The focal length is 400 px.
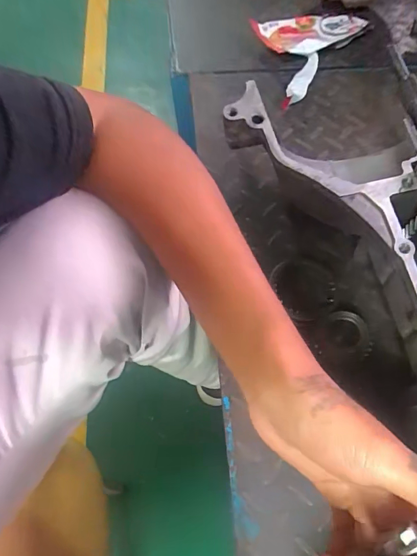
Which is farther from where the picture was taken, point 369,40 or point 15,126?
point 369,40

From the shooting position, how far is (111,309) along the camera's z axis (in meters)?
0.340

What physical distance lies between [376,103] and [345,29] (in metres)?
0.159

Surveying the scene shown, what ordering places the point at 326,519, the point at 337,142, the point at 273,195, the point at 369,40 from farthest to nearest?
1. the point at 369,40
2. the point at 337,142
3. the point at 273,195
4. the point at 326,519

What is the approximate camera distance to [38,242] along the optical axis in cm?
32.7

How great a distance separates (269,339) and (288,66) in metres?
0.504

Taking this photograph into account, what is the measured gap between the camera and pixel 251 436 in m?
0.329

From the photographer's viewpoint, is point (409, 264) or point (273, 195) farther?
point (273, 195)

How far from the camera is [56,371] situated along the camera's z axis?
353mm

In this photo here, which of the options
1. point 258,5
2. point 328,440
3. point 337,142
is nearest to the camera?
point 328,440

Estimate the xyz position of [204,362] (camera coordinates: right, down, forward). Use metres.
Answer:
(-0.004, 0.109, 0.502)

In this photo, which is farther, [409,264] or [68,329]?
[68,329]

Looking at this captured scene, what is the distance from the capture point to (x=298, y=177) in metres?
0.341

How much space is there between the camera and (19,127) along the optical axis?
0.970ft

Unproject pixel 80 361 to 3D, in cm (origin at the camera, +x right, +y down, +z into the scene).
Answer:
(-10.8, 7.4, 35.7)

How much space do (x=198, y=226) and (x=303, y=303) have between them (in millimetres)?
139

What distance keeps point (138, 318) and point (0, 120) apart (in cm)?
17.4

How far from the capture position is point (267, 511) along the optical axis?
0.295 meters

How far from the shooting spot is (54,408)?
37.7 centimetres

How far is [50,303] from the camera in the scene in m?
0.325

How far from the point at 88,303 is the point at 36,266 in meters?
0.044

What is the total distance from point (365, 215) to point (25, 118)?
24.2cm

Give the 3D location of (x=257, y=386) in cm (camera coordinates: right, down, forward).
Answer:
(2.9, 6.3, 22.3)
